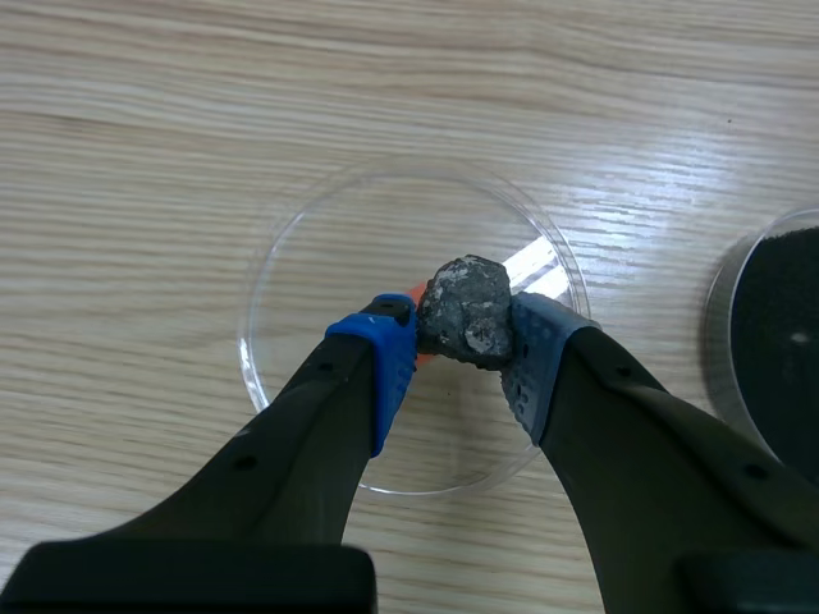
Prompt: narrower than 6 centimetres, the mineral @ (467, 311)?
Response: Yes.

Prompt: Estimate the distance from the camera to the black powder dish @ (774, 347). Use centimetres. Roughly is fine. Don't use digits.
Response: Fourteen centimetres.

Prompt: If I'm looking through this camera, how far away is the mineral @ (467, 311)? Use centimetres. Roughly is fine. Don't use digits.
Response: Thirteen centimetres.

